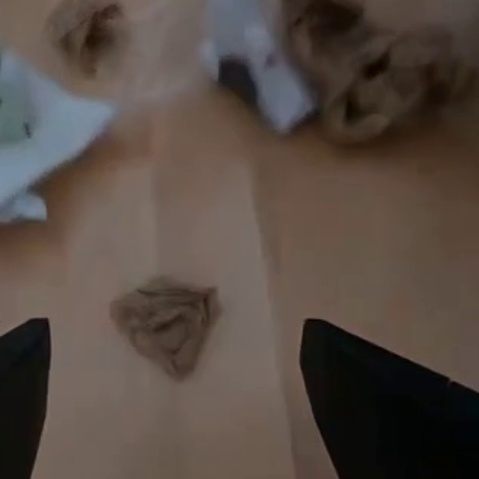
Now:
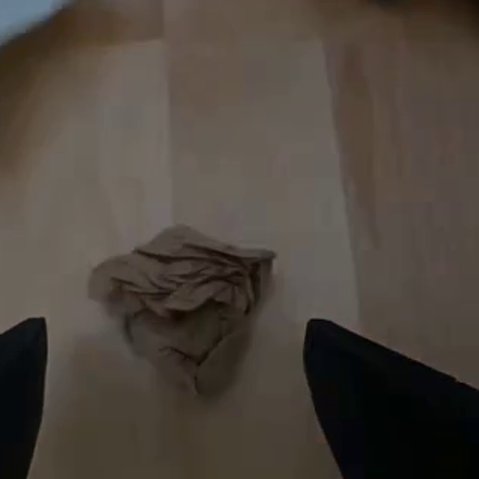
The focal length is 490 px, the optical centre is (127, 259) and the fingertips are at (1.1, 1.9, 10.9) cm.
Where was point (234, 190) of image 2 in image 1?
[194, 252]
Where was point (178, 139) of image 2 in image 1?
[161, 223]
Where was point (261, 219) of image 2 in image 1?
[210, 268]
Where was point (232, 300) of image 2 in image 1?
[192, 316]
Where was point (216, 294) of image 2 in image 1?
[182, 312]
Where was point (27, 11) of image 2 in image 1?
[68, 146]
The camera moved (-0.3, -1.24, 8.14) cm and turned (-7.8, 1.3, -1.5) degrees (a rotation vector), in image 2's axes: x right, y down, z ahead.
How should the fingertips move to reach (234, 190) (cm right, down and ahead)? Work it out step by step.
In image 1: (194, 252)
Lens distortion: small
With the camera's turn undone = (194, 252) rotated by (7.8, -1.3, 1.5) degrees = (184, 186)
Disparity in x = 184 - 234 = -50 px
Pixels from centre = 184 - 127 = 57 px
Depth = (focal length * move right - pixels from centre * move ahead) / disparity = (490 * (-0.3) - 57 * 8.14) / (-50) = (-147 - 463.98) / (-50) = -610.98 / (-50) = 12.2 cm
Right of the camera = (x - centre x) * depth / focal length = (234 - 127) * 12.2 / 490 = 2.7 cm
Down from the camera = (y - centre y) * depth / focal length = (190 - 259) * 12.2 / 490 = -1.7 cm
Offset = (right, down, depth) - fingertips = (2.7, -1.7, 12.2) - (1.1, 1.9, 10.9) = (1.6, -3.6, 1.3) cm
Is that point where the fingertips would close? no
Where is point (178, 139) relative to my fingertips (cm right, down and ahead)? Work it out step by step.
In image 1: (161, 223)
Lens distortion: small
With the camera's turn undone = (161, 223) rotated by (7.8, -1.3, 1.5) degrees = (152, 156)
Disparity in x = 152 - 178 = -26 px
Pixels from centre = 152 - 127 = 25 px
Depth = (focal length * move right - pixels from centre * move ahead) / disparity = (490 * (-0.3) - 25 * 8.14) / (-26) = (-147 - 203.5) / (-26) = -350.5 / (-26) = 13.5 cm
Right of the camera = (x - centre x) * depth / focal length = (178 - 127) * 13.5 / 490 = 1.4 cm
Down from the camera = (y - centre y) * depth / focal length = (139 - 259) * 13.5 / 490 = -3.3 cm
Offset = (right, down, depth) - fingertips = (1.4, -3.3, 13.5) - (1.1, 1.9, 10.9) = (0.3, -5.2, 2.6) cm
Is that point where the fingertips would close? no
